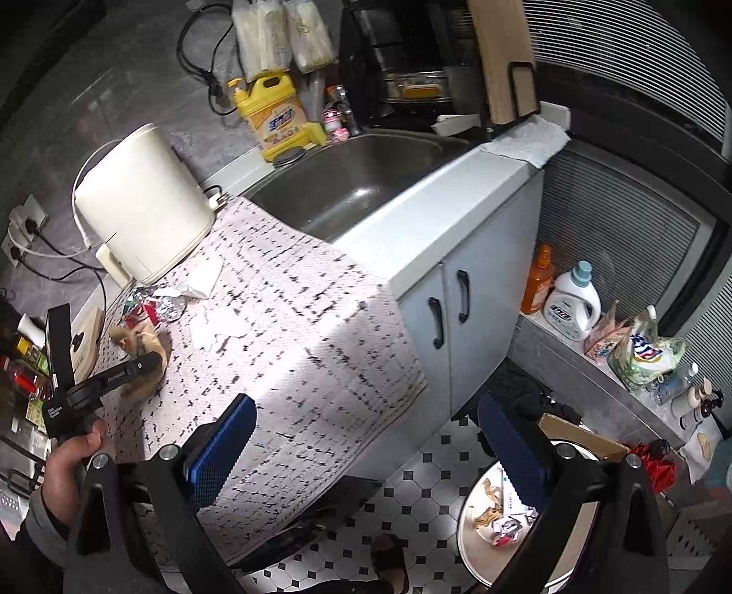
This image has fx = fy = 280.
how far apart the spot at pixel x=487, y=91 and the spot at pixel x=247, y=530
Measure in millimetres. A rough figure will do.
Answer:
781mm
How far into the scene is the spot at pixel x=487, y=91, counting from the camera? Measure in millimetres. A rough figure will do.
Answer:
293mm
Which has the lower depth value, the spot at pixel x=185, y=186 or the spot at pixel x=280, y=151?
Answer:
the spot at pixel x=185, y=186
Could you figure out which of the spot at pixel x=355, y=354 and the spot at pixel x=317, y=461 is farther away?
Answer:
the spot at pixel x=317, y=461
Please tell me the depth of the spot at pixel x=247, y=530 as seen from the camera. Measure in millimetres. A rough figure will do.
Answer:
326mm
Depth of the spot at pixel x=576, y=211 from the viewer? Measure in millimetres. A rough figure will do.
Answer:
517mm
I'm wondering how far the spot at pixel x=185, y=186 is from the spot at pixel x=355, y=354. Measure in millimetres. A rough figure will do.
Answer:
418mm
